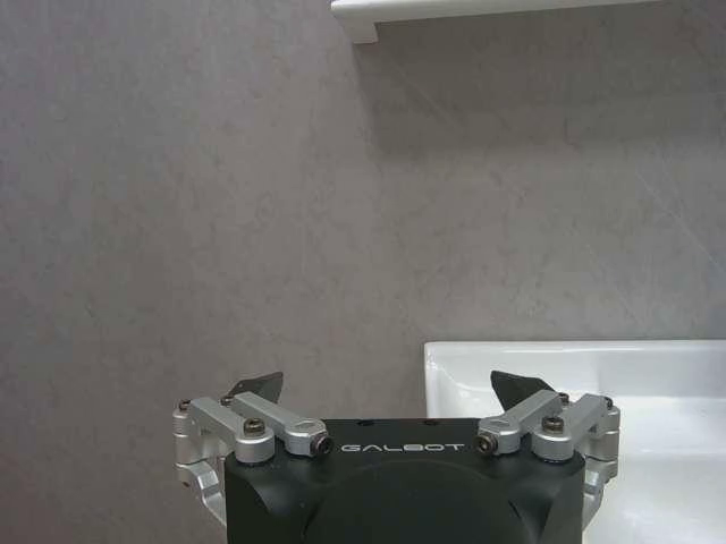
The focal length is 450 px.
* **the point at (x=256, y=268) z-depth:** 58.9 centimetres
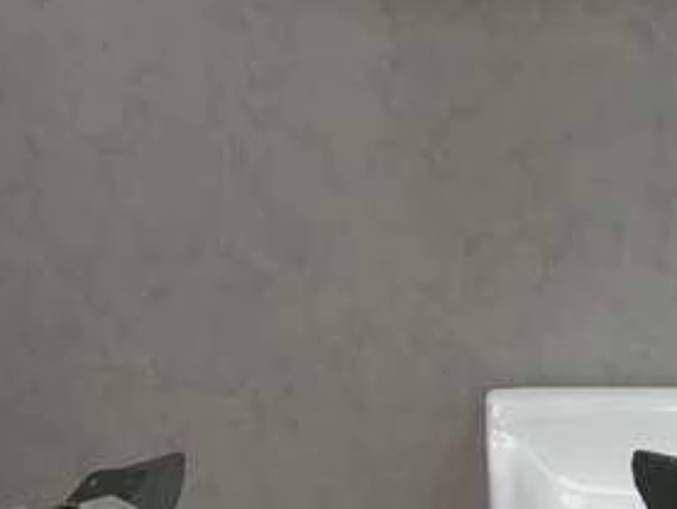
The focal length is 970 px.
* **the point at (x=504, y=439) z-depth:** 55.8 centimetres
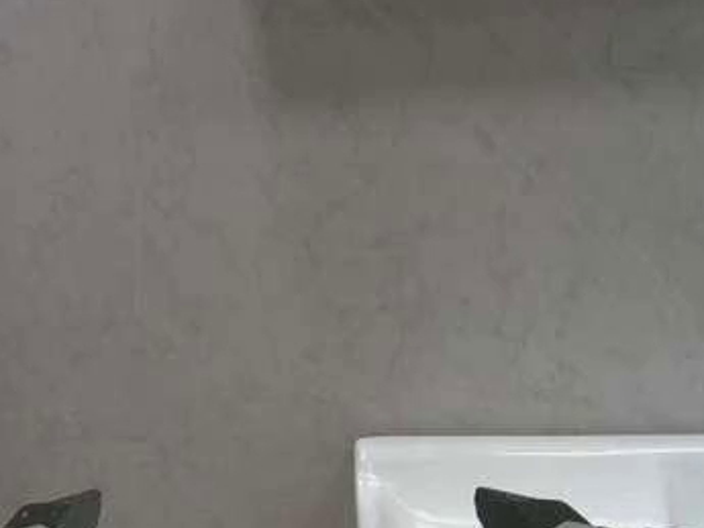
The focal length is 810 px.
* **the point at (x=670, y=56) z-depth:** 53.4 centimetres
